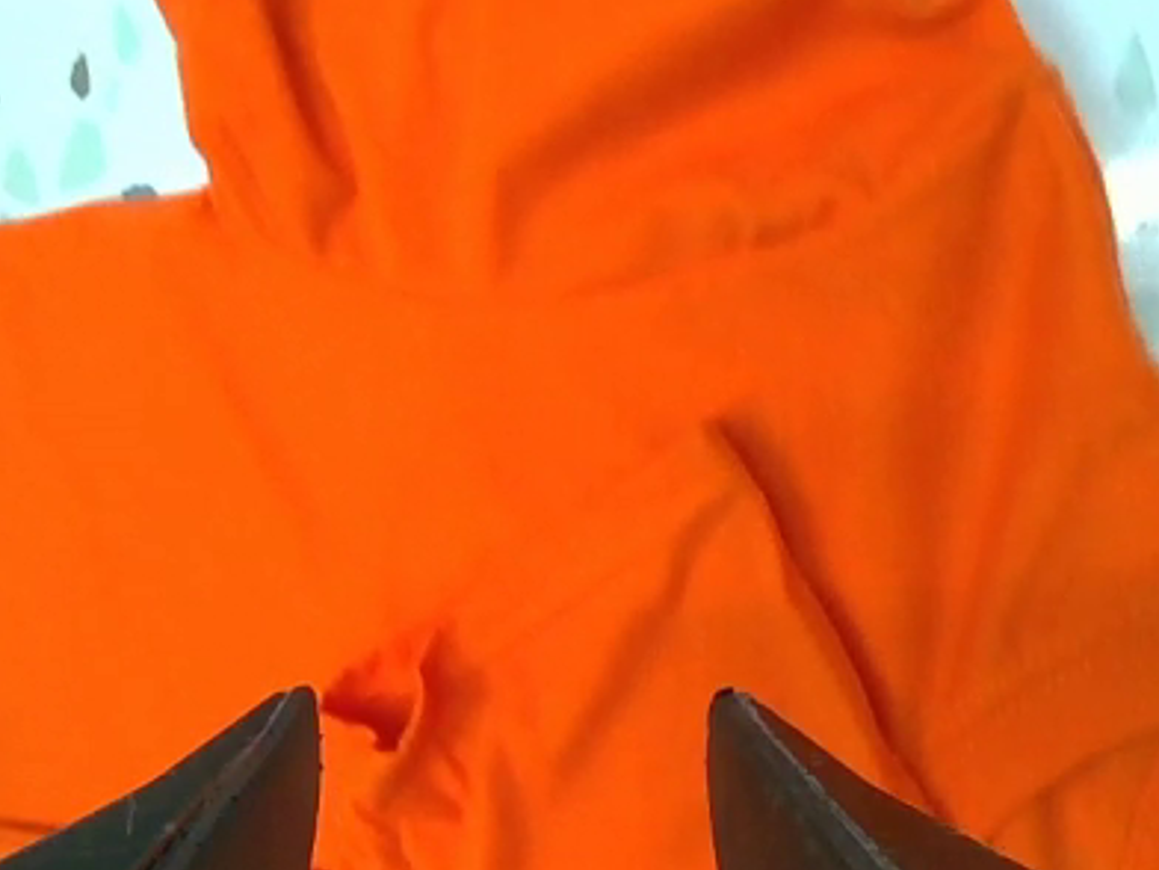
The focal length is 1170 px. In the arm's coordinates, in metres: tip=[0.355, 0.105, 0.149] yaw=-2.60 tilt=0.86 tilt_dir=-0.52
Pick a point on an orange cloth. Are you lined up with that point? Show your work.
Orange cloth: pixel (631, 338)
Going straight down, the gripper lands at: (794, 583)
Gap right in the image ≈ -0.042 m
Gap up in the image ≈ 0.054 m
Image right, in the arm's axes = (cos(yaw), sin(yaw)) = (cos(-2.60), sin(-2.60)) = (-0.857, -0.516)
Image up, in the arm's axes = (-sin(yaw), cos(yaw)) = (0.516, -0.857)
Move = gap right × image right + gap up × image up = -0.042 × (-0.857, -0.516) + 0.054 × (0.516, -0.857) = (0.064, -0.025) m
Target = tip + move = (0.355, 0.105) + (0.064, -0.025) = (0.419, 0.080) m
Distance to move = √(0.064² + (-0.025)²) = 0.069 m
Lined up (within 0.02 m)? 0.069 ≥ 0.02, so no
